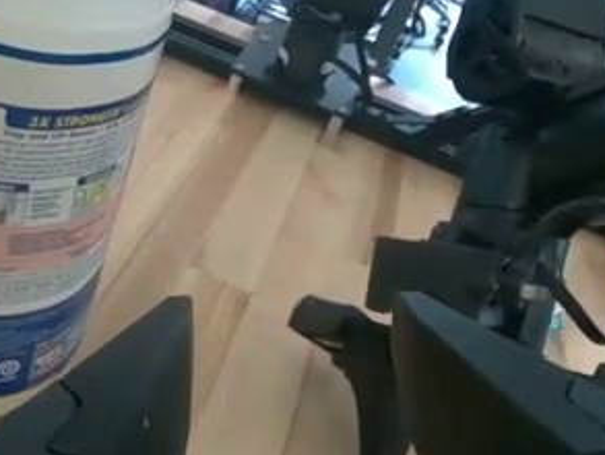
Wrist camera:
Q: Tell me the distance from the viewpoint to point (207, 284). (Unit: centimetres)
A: ~41.6 centimetres.
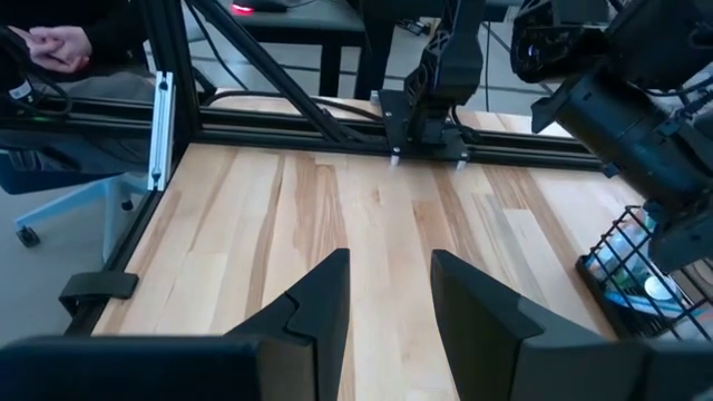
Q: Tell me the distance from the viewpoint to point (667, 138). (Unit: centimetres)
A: ~25.7 centimetres.
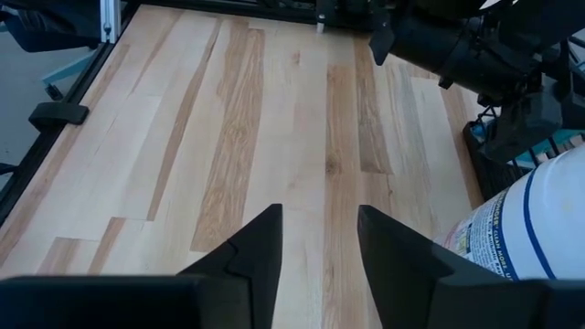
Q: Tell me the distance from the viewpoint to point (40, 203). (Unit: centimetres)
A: ~30.4 centimetres.
